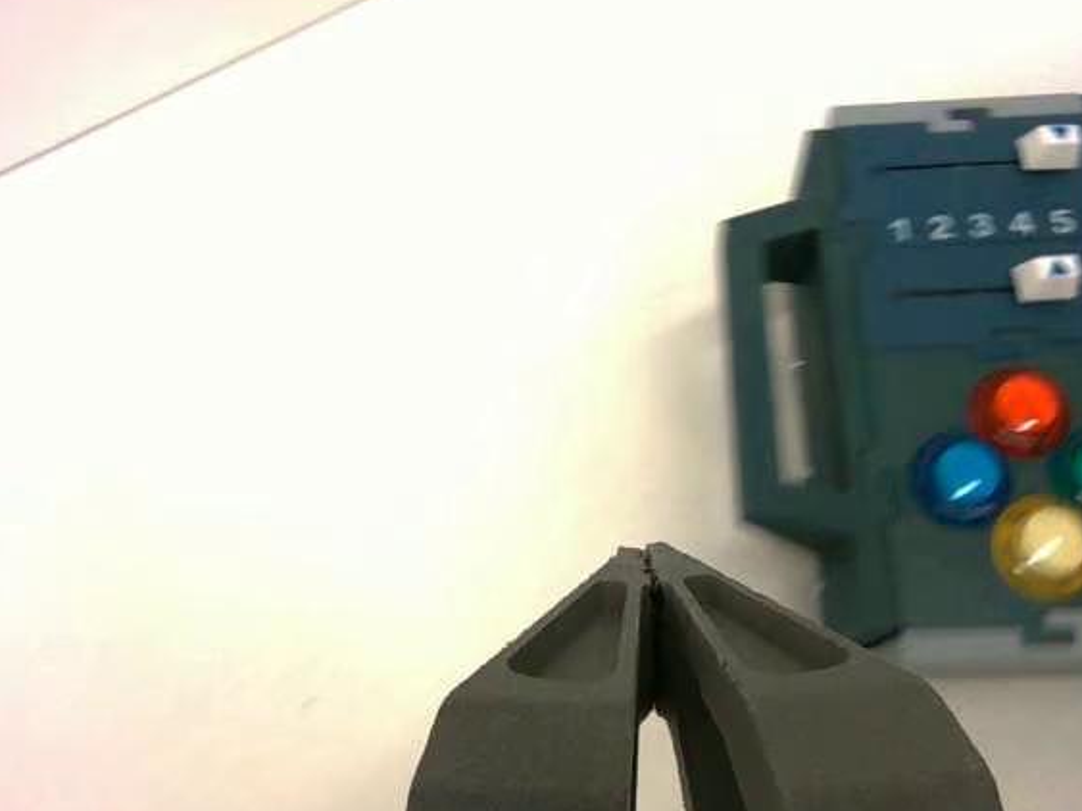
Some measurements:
**Question:** How far back from the lens is the coloured button at (1017, 414)?
**Answer:** 0.278 metres

**Question:** Looking at this photo, what's the depth of the top slider at (1052, 148)?
**Answer:** 0.307 metres

**Question:** Do you know how wide the coloured button at (1017, 414) is?
**Answer:** 0.031 metres

**Question:** Quick one: depth of the bottom slider at (1048, 281)?
**Answer:** 0.288 metres

**Question:** Measure the bottom slider at (1048, 281) to the top slider at (1052, 148), straight line.
**Answer:** 0.058 metres

